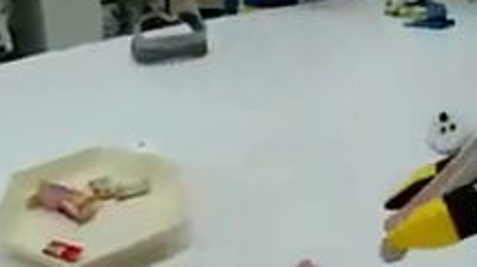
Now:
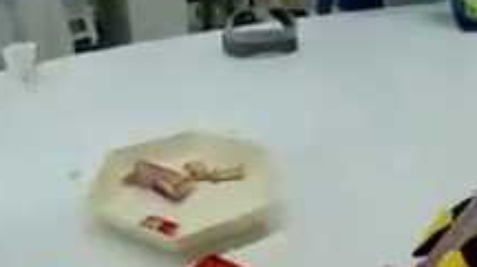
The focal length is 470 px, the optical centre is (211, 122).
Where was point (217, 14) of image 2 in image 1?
[134, 15]
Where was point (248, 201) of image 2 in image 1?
[156, 221]
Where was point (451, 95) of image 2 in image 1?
[365, 95]
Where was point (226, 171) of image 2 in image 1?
[131, 187]
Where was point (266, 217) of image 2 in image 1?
[173, 236]
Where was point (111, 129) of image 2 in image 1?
[17, 147]
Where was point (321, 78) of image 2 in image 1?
[232, 83]
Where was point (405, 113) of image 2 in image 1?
[317, 116]
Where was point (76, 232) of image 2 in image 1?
out of view
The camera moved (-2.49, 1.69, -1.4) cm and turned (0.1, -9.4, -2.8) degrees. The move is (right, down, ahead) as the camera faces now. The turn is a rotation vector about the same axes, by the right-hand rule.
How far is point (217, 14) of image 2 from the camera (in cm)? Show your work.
Same point in image 1: (134, 15)
Lens distortion: small
Without the rotation = (134, 15) rotated by (-0.1, 9.4, 2.8) degrees = (217, 15)
Shift in y = 15 - 14 = 1 px, too small to triangulate
Depth by eye ≈ 415.1 cm
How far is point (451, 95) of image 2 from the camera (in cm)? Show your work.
Same point in image 1: (365, 95)
Lens distortion: too large to triangulate
Depth by eye ≈ 75.5 cm
